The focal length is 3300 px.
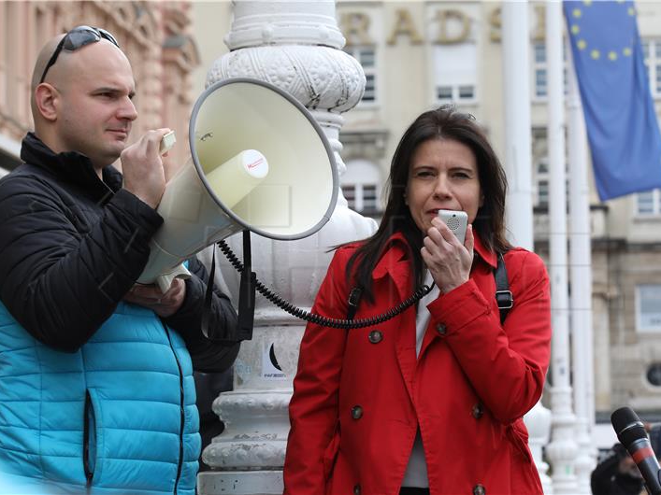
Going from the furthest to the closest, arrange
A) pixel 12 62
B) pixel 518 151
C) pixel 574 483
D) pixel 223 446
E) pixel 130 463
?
pixel 12 62 > pixel 574 483 > pixel 518 151 > pixel 223 446 > pixel 130 463

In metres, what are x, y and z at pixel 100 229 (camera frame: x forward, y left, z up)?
(6.68, 0.47, 0.04)

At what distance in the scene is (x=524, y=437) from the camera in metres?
7.81

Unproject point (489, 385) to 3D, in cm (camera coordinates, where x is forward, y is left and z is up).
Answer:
(736, -35, -31)

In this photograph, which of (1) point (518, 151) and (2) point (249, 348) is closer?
(2) point (249, 348)

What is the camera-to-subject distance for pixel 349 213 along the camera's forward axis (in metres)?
9.65

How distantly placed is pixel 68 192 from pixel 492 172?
123 cm

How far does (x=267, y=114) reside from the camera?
308 inches

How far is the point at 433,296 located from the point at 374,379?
0.34 metres

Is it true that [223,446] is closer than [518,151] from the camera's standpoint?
Yes

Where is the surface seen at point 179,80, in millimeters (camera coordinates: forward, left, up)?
(73308, 3347, 3710)

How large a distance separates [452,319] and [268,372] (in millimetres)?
2503

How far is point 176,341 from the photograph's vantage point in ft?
24.8

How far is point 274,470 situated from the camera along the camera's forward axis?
9.49 m

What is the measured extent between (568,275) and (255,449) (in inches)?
1403

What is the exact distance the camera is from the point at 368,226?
9735 millimetres

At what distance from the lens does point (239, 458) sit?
9.55 meters

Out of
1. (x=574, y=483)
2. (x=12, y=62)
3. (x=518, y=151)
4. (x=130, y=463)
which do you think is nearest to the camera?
(x=130, y=463)

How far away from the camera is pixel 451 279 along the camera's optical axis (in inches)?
293

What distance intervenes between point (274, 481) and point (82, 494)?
314 cm

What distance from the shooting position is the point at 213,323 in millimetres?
7754

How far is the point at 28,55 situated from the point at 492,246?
1689 inches

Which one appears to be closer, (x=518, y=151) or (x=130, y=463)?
(x=130, y=463)
